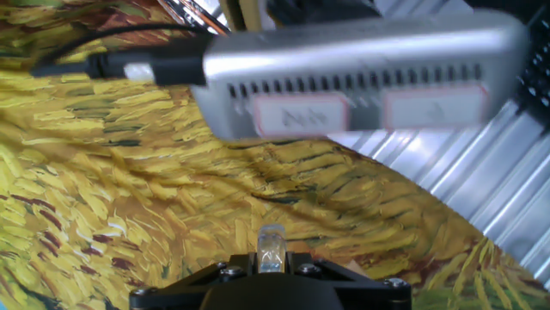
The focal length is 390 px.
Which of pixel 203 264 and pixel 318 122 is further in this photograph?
pixel 203 264

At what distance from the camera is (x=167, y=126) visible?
47.5 cm

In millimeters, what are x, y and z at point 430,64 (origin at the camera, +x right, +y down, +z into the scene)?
(37, -21, 94)

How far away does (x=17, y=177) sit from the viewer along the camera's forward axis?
47.5 cm

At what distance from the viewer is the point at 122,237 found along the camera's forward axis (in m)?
0.473

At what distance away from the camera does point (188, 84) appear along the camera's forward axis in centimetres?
10.3

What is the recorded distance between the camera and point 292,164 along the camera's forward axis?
0.476 m

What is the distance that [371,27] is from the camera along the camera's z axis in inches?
4.01

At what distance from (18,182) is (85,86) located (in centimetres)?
14.2

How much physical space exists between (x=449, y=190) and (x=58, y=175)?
1.557 ft

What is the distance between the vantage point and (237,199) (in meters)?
0.471

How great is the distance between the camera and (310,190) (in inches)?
18.58

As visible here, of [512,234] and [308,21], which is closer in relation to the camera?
[308,21]

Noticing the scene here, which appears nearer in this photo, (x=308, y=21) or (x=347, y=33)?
(x=347, y=33)

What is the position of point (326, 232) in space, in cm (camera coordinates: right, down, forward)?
(5.9, 9.7, 47.0)

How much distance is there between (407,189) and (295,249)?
0.506 feet

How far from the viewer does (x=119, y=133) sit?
0.477 meters

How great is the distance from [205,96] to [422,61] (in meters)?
0.055

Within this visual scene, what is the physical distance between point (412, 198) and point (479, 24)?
40.3cm

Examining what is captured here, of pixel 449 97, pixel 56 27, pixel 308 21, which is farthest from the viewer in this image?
pixel 56 27

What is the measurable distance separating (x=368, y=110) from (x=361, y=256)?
400 millimetres

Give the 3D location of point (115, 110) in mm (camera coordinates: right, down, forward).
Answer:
(-199, -50, 479)

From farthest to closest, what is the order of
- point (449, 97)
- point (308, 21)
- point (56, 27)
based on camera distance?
point (56, 27), point (308, 21), point (449, 97)
